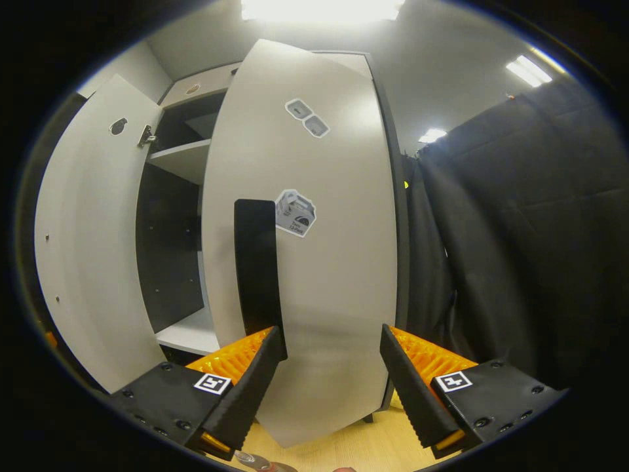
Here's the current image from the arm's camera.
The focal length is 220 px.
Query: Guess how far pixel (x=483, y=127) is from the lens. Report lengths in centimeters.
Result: I'd say 64 cm.
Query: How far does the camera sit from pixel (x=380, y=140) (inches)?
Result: Looks like 11 in.
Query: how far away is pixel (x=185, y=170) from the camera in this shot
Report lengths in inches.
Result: Maybe 18 in.
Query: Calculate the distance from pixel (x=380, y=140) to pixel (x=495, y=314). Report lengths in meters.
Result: Somewhere around 1.01 m.
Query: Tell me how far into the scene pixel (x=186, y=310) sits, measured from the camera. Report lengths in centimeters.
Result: Depth: 49 cm.
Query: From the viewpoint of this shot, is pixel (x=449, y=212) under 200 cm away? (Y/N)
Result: Y.
